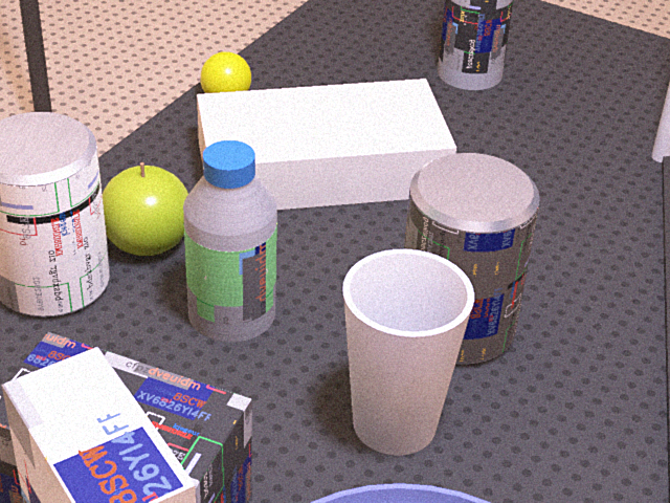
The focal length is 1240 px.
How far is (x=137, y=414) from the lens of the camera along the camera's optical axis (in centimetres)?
47.2

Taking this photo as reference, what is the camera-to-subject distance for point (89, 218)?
740mm

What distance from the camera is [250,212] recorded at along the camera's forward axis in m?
0.709

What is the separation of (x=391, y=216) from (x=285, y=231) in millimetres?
76

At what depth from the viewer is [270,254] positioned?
735mm

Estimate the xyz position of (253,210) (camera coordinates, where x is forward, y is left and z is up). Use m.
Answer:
(0.710, 0.047, 0.024)

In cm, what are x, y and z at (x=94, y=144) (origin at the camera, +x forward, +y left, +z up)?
(73.2, 14.3, 6.4)

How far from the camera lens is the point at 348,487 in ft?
2.220

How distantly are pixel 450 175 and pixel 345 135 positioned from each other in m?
0.161

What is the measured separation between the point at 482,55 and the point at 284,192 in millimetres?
223

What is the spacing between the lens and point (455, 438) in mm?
708

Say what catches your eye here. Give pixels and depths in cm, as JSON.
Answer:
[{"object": "bottle", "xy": [230, 246], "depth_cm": 71.2}, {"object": "cup", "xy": [403, 362], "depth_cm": 63.8}, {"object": "can", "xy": [477, 239], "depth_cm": 68.7}]

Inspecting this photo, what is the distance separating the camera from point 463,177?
71.5cm

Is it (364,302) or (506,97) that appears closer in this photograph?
(364,302)

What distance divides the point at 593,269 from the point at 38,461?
1.521 feet

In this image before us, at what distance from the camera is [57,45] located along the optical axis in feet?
7.367
